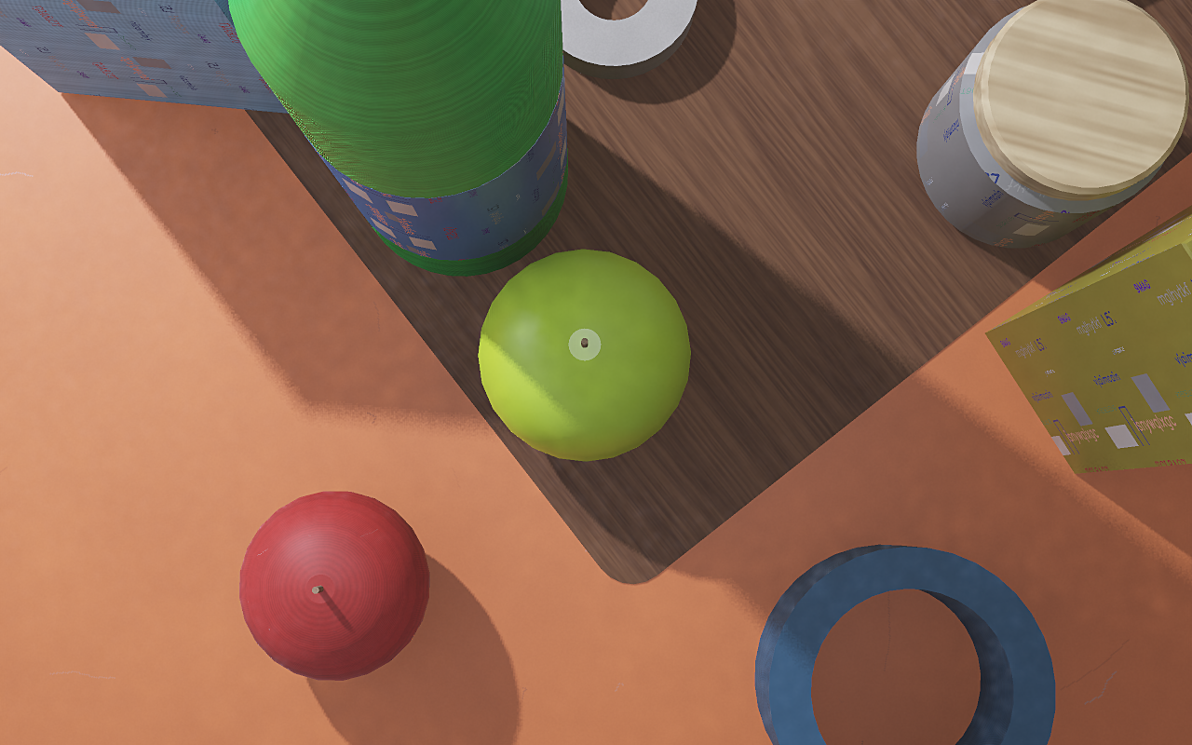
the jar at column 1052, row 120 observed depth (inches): 21
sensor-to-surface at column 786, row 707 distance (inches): 22
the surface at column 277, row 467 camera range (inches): 24
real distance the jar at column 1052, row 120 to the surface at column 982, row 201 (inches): 2
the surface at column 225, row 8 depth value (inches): 20
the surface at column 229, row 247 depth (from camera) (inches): 25
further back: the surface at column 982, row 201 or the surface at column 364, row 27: surface at column 982, row 201
